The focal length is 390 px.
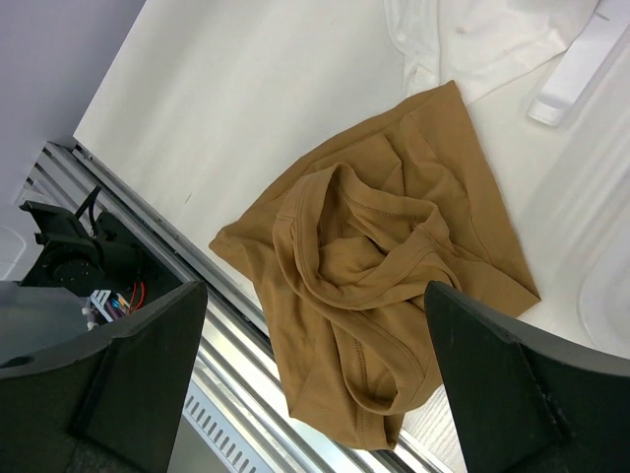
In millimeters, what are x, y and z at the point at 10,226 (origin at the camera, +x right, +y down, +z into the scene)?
(-284, -13, 351)

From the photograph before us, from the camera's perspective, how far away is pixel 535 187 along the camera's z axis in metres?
0.34

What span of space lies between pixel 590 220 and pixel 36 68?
739 mm

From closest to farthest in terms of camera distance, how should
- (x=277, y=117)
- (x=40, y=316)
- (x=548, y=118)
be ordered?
(x=548, y=118) → (x=277, y=117) → (x=40, y=316)

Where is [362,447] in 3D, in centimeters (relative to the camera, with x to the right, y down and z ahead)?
(3.9, 18.6, 34.4)

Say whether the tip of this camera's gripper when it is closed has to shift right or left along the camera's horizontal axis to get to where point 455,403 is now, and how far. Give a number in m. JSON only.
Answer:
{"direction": "right", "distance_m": 0.044}

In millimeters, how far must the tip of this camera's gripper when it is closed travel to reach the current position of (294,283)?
231

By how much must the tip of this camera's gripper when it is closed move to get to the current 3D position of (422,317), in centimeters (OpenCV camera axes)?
(9.0, 4.6, 17.7)

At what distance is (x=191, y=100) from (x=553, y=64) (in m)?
0.43

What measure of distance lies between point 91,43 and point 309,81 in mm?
406

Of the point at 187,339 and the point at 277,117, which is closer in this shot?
the point at 187,339

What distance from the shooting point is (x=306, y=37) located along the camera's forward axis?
45.9cm

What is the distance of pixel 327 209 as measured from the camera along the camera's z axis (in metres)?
0.39

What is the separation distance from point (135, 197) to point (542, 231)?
505mm

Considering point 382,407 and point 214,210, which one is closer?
point 382,407

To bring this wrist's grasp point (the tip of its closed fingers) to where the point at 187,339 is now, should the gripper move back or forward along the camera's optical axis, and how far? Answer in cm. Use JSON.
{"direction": "back", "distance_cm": 2.0}

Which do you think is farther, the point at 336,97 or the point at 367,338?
the point at 336,97

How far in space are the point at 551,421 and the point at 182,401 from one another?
0.343 feet

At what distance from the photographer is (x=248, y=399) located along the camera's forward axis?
42.3cm

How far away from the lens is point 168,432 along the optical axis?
11.3 centimetres

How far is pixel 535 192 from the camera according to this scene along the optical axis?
0.34 meters

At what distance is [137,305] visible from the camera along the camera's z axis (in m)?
0.49

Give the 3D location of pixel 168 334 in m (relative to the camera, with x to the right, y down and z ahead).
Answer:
(-0.044, 0.028, 0.113)

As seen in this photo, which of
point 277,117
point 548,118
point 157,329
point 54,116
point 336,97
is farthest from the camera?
point 54,116

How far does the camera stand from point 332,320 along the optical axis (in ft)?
1.15

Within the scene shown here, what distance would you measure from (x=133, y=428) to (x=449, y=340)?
0.09 meters

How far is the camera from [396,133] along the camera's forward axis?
39.0 centimetres
